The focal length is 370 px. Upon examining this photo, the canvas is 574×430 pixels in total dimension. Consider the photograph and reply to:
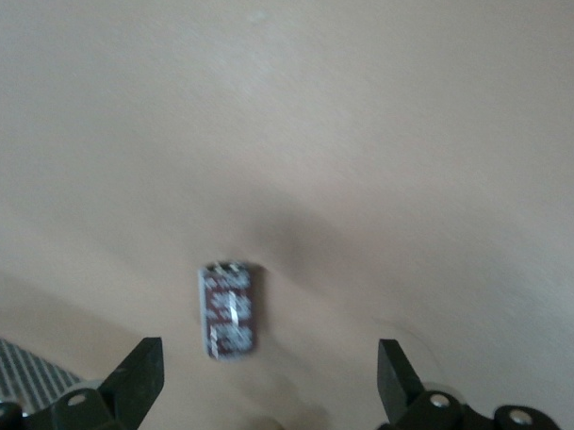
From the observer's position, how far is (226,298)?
0.186 m

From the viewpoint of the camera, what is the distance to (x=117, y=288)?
0.743 feet

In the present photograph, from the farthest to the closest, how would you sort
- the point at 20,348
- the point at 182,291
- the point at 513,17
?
1. the point at 20,348
2. the point at 182,291
3. the point at 513,17

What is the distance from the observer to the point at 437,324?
0.194 m

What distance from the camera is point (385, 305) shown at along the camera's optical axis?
0.198m

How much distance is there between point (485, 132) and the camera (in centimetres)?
18.1

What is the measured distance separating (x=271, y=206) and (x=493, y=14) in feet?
0.478

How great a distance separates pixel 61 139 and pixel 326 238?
17.1 cm

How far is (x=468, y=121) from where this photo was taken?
182 millimetres

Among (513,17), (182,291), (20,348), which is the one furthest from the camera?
(20,348)

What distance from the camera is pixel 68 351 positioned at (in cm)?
23.8

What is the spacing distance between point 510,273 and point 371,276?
0.070 m

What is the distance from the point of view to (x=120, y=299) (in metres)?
0.227

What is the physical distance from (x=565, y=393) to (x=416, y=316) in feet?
0.279

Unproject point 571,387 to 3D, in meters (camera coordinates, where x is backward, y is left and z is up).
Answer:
(-0.184, -0.148, -0.089)

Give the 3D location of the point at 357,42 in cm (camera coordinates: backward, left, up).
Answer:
(-18.8, -3.6, 8.9)

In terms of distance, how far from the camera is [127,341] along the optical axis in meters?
0.229

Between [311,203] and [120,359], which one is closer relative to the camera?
[311,203]

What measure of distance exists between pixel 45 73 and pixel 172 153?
0.308 ft

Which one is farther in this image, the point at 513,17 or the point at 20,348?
the point at 20,348

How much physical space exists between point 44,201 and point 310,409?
207mm

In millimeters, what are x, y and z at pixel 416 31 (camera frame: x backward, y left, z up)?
(-182, -65, 92)
